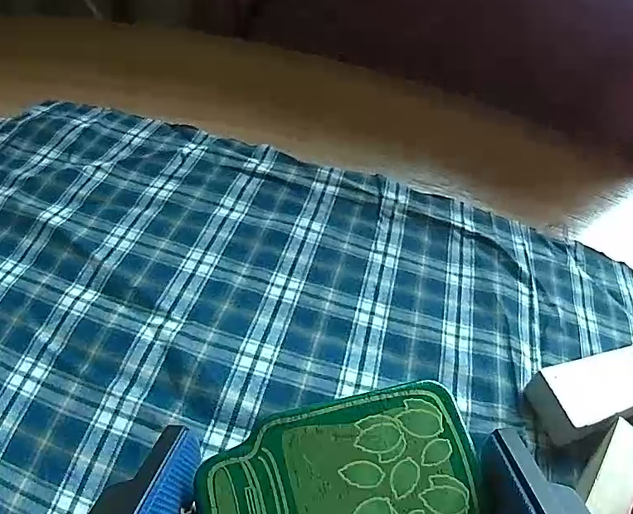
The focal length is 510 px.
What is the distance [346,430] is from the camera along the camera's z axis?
108 mm

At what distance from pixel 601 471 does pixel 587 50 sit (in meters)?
0.393

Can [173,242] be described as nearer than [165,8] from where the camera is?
Yes

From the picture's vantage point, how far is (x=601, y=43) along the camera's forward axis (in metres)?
0.389

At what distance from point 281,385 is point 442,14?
39.3 cm

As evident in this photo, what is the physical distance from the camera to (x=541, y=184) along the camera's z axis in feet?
1.096

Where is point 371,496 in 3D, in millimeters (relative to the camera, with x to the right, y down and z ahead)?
(11, 50, 98)

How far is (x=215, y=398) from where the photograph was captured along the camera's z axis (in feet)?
0.552

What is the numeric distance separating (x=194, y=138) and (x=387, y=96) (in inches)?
6.68

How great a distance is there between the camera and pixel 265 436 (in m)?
0.107

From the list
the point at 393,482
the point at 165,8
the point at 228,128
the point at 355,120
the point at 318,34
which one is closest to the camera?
the point at 393,482

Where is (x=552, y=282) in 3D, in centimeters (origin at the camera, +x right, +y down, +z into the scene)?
(12.5, 1.2, 24.9)

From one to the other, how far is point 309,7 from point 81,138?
11.82 inches

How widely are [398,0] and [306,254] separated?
32.7 centimetres

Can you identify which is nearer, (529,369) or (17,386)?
(17,386)

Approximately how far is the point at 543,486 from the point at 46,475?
14.3 centimetres

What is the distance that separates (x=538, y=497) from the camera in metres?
0.079

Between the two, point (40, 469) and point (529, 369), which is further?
point (529, 369)

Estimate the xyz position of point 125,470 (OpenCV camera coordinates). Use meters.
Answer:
(-0.061, 0.066, 0.143)

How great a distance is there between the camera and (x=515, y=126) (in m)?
0.406

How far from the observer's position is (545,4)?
1.282 ft

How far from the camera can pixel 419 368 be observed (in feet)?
0.639

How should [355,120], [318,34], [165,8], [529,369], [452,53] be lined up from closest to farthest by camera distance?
[529,369] → [355,120] → [452,53] → [318,34] → [165,8]
